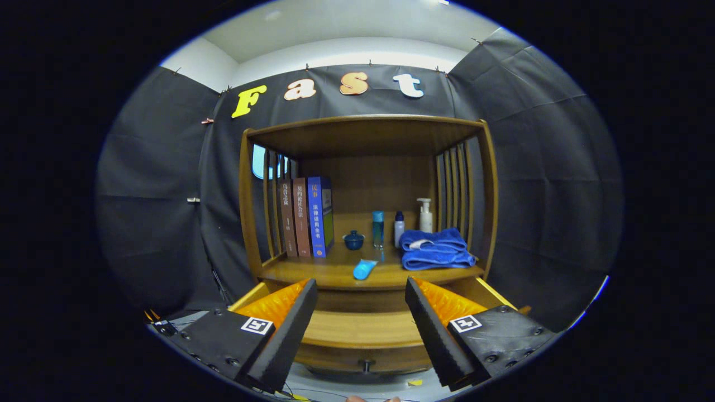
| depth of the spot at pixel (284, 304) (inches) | 3.8 |
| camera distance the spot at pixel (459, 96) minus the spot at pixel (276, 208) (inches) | 20.4 |
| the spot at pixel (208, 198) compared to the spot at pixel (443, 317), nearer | spot at pixel (443, 317) |
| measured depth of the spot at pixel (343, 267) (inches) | 16.7 |
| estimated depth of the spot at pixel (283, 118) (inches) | 38.8 |
